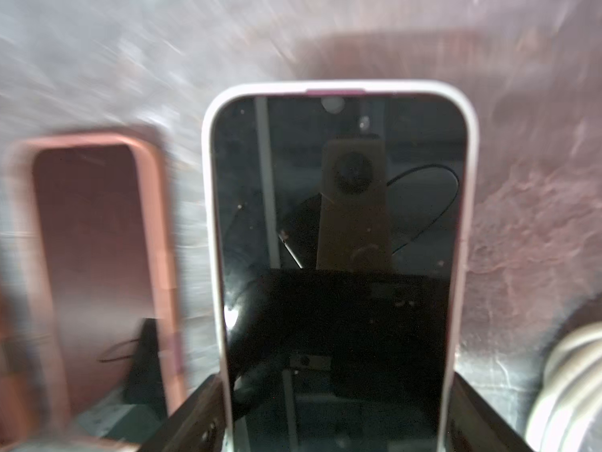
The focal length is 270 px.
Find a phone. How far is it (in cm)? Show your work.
Pixel: (92, 177)
Opposite edges: (85, 132), (116, 438)
Span in the image = √((116 - 85)² + (438 - 132)²) = 308 px
Actual span ≈ 15.8 cm
Distance = focal length · actual span / span in the image = 270 · 15.8 / 308 = 13.9 cm
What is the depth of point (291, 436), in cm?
9.0
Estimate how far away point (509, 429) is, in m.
0.07
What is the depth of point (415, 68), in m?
0.11
